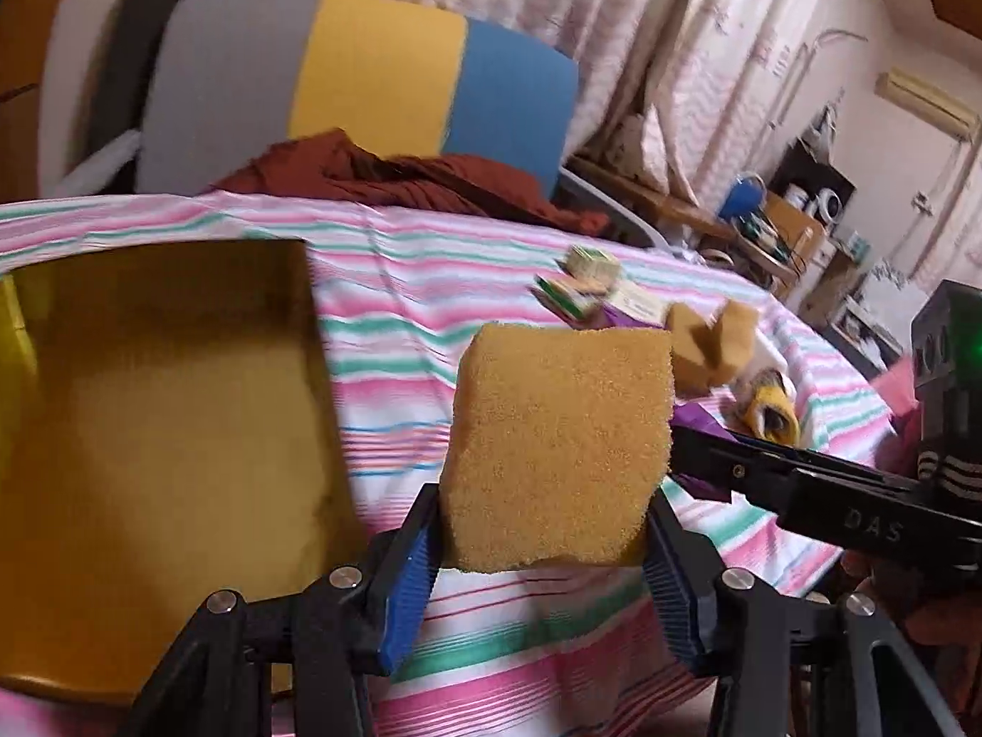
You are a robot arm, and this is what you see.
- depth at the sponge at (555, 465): 4 inches.
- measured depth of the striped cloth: 6 inches.
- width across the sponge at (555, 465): 2 inches.
